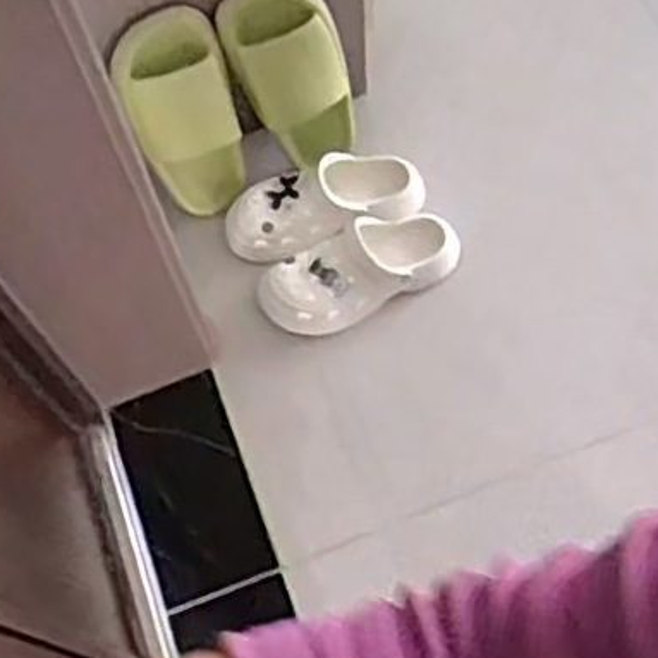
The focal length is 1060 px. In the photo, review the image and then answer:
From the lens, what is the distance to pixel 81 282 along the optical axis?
1.249 meters

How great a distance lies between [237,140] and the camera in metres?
1.271

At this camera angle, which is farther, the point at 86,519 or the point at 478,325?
the point at 478,325

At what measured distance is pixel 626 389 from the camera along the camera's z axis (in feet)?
5.345

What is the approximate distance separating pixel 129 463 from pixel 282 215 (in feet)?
1.181

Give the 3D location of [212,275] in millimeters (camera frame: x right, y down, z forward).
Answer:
(-144, -67, 1315)

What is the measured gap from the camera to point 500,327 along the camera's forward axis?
4.667ft

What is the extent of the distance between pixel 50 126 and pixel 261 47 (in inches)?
10.06

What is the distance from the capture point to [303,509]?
4.315 ft

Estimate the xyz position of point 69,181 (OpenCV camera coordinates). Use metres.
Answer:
(-0.286, -0.164, 1.171)

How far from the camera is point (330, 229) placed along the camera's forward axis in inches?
51.79

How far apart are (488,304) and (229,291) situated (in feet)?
1.141

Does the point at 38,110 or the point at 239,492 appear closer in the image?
the point at 38,110

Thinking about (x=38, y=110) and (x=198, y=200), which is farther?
(x=198, y=200)

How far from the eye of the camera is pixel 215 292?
1315 mm

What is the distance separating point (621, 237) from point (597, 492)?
44.4 centimetres

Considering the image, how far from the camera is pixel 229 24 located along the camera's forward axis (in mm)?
1173

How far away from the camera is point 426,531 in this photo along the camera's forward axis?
4.272 feet

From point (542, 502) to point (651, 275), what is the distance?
44.6cm

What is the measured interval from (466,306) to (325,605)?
0.404 meters

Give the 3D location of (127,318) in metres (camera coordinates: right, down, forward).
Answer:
(-0.242, -0.013, 1.287)
